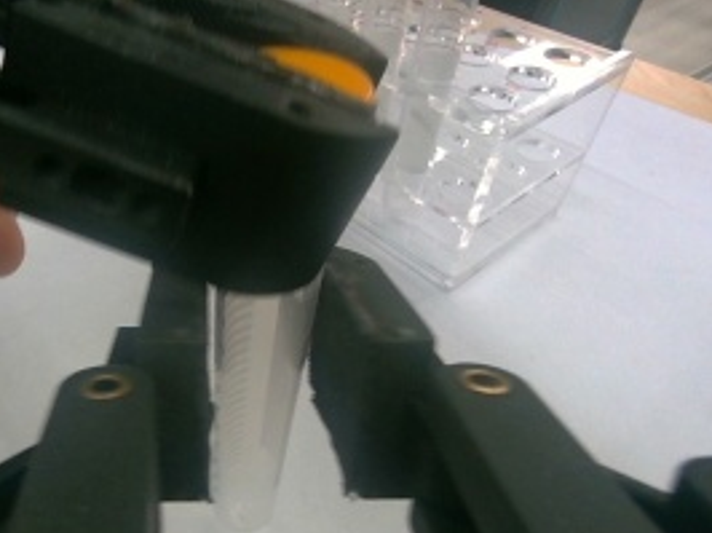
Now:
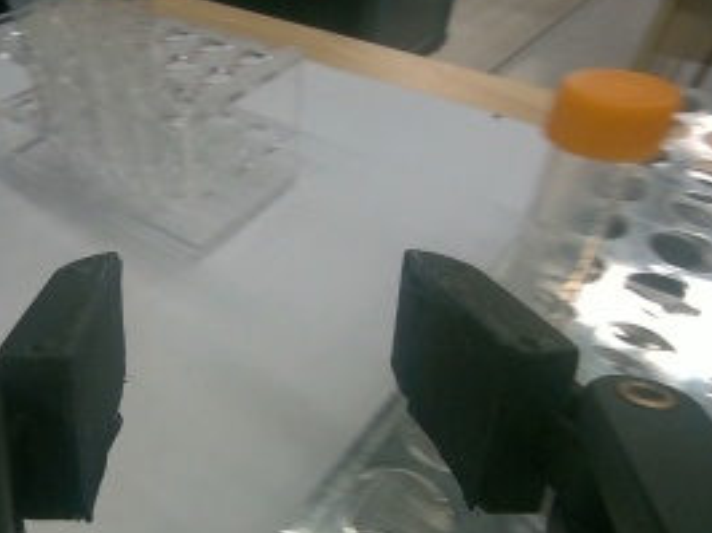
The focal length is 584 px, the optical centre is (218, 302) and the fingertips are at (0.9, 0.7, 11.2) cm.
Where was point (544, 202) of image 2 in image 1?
out of view
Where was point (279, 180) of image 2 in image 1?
[543, 210]
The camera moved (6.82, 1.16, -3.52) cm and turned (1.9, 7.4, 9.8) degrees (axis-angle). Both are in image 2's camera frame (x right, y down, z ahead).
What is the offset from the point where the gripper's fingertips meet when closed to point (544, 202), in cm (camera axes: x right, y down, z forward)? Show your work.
Same point in image 1: out of view, so can't triangulate
Estimated depth ~ 12.6 cm
Right of the camera = (x - centre x) * depth / focal length = (544 - 218) * 12.6 / 584 = 7.0 cm
Down from the camera = (y - centre y) * depth / focal length = (202 - 302) * 12.6 / 584 = -2.2 cm
From the fingertips = (right, down, depth) - fingertips = (7.0, -2.2, 12.6) - (0.9, 0.7, 11.2) = (6.1, -2.9, 1.4) cm
If I closed now, would that point be between the fingertips? no
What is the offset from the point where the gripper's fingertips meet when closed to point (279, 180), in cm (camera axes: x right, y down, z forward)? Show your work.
Same point in image 1: (543, 210)
Lens distortion: small
Without the rotation = (543, 210) rotated by (-1.9, -7.4, -9.8) degrees = (432, 190)
Disparity in x = 432 - 279 = 153 px
Pixels from centre = 432 - 218 = 214 px
Depth = (focal length * move right - pixels from centre * move ahead) / disparity = (584 * 6.82 - 214 * (-3.52)) / 153 = (3982.88 - (-753.28)) / 153 = 4736.16 / 153 = 31.0 cm
Right of the camera = (x - centre x) * depth / focal length = (279 - 218) * 31.0 / 584 = 3.2 cm
Down from the camera = (y - centre y) * depth / focal length = (180 - 302) * 31.0 / 584 = -6.5 cm
From the fingertips = (right, down, depth) - fingertips = (3.2, -6.5, 31.0) - (0.9, 0.7, 11.2) = (2.3, -7.2, 19.8) cm
If I closed now, would that point be between the fingertips? no
